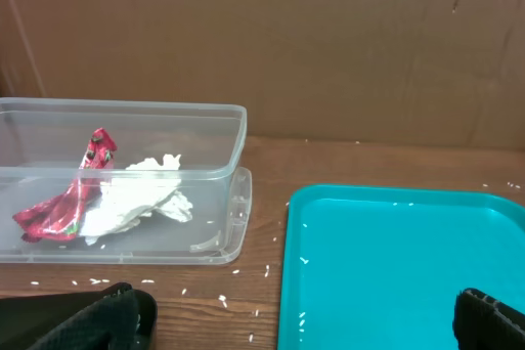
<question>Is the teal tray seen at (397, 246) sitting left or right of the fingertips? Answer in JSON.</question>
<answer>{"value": "right"}</answer>
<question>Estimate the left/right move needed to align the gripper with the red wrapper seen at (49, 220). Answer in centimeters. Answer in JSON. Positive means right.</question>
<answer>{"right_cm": -24.3}</answer>
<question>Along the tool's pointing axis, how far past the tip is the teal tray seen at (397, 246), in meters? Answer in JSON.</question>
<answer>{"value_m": 0.229}</answer>
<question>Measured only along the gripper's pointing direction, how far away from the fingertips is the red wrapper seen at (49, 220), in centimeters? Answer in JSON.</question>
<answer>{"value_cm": 20.2}</answer>
